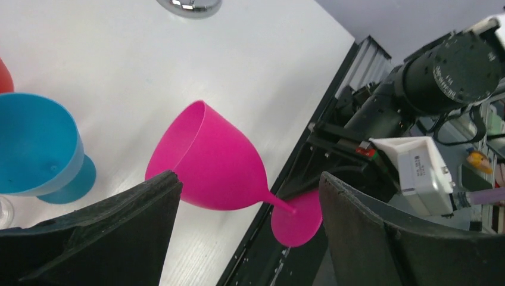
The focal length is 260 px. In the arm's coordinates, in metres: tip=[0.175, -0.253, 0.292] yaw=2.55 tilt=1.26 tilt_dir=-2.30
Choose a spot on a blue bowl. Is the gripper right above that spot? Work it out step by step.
Blue bowl: at (47, 171)
Where the gripper would land: (219, 190)
Offset right in the image ≈ -0.163 m
Offset up in the image ≈ 0.035 m
Image right, in the arm's axes = (cos(yaw), sin(yaw)) = (cos(2.55), sin(2.55)) = (-0.830, 0.558)
Image up, in the arm's axes = (-sin(yaw), cos(yaw)) = (-0.558, -0.830)
Move = offset right × image right + offset up × image up = -0.163 × (-0.830, 0.558) + 0.035 × (-0.558, -0.830) = (0.116, -0.120) m
New position = tip + move = (0.175, -0.253) + (0.116, -0.120) = (0.291, -0.373) m
Length of the move = √(0.116² + (-0.120)²) = 0.167 m
Lined up (within 0.02 m)? 0.167 ≥ 0.02, so no
